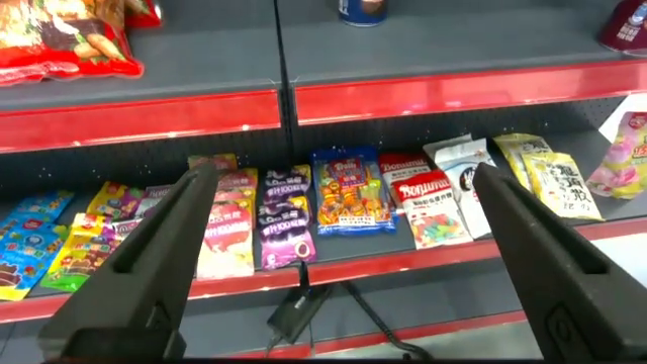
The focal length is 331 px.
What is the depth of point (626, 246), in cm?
117.1
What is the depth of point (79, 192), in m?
0.811
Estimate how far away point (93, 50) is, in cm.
34.9
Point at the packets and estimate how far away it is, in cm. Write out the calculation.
Position in the image: (348, 192)
Opposite edges: (316, 193), (383, 187)
Size in pixels = sqrt((383 - 316)^2 + (193 - 187)^2) = 67 px
Real size: about 14.8 cm
Depth = focal length * real size / size in pixels = 331 * 14.8 / 67 = 73.1 cm
